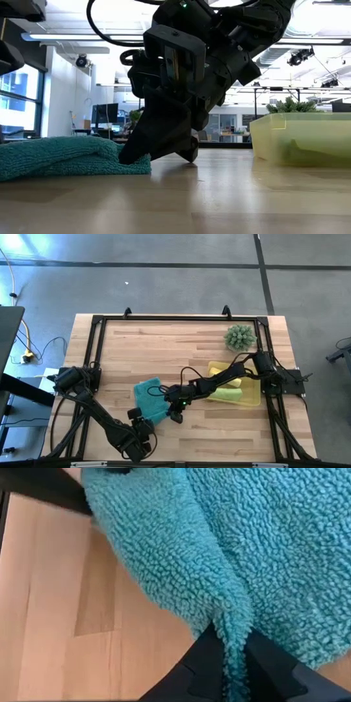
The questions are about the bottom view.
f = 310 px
Estimate how far from the lens the raised folded ridge @ (169, 536) is. Measure in inches. Answer in JSON.
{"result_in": 4.8}

how much left or right till im lined up with the raised folded ridge @ (169, 536)
Measure in inches. Answer in JSON. Count right as positive.
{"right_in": -0.9}

